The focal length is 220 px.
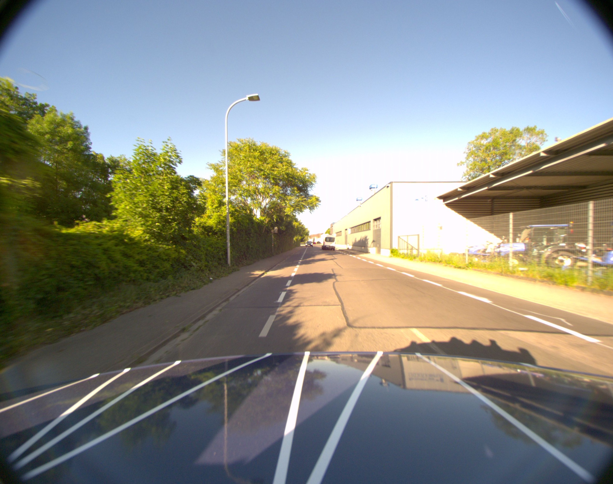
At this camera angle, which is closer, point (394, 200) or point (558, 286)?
point (558, 286)

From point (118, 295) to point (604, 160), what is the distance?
18937 millimetres

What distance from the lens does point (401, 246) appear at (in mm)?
20889

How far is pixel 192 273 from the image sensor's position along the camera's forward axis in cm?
758

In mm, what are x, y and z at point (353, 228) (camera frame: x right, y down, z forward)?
(8503, -2854, 39569)

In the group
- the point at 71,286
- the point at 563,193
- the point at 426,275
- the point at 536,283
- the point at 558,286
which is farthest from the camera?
the point at 563,193

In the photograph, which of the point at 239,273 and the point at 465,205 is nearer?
the point at 239,273

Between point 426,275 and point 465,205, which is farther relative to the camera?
point 465,205

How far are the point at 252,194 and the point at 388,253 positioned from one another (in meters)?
14.8

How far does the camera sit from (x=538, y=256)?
793 centimetres

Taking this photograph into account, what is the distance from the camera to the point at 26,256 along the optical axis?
330cm

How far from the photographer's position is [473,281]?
829 cm

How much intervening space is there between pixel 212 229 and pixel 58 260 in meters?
8.11

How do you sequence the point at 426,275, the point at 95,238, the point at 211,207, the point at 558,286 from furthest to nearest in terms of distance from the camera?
the point at 211,207, the point at 426,275, the point at 558,286, the point at 95,238

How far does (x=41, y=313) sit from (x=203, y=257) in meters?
5.62

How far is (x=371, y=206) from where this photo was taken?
1106 inches

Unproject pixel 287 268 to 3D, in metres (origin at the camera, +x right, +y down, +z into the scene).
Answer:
(-1.25, 1.47, 13.29)

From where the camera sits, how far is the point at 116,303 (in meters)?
4.60

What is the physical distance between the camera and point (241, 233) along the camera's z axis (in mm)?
13600

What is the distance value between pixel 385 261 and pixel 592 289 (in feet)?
35.5

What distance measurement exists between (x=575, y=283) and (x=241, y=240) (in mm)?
14045

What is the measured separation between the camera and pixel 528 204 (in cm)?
1633

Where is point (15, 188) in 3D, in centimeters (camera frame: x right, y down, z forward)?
(-498, -95, 367)
